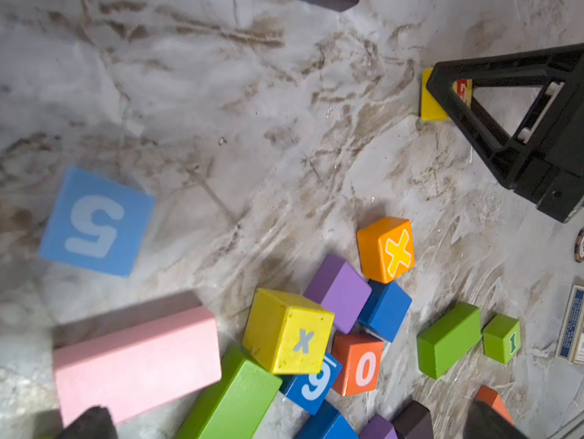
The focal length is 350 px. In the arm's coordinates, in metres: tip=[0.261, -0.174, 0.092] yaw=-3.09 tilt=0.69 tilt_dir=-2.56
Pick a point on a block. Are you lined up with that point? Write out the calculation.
Block: at (99, 218)
Spot straight below the gripper: (196, 328)
Gap right in the image ≈ -0.033 m
Gap up in the image ≈ 0.046 m
Image right, in the arm's axes = (cos(yaw), sin(yaw)) = (cos(-3.09), sin(-3.09)) = (-0.999, -0.052)
Image up, in the arm's axes = (-sin(yaw), cos(yaw)) = (0.052, -0.999)
Move = gap right × image right + gap up × image up = -0.033 × (-0.999, -0.052) + 0.046 × (0.052, -0.999) = (0.035, -0.044) m
Goal = tip + move = (0.261, -0.174) + (0.035, -0.044) = (0.296, -0.218) m
Length of the move = √(0.035² + (-0.044)²) = 0.056 m
Lined up (within 0.02 m)? 0.056 ≥ 0.02, so no
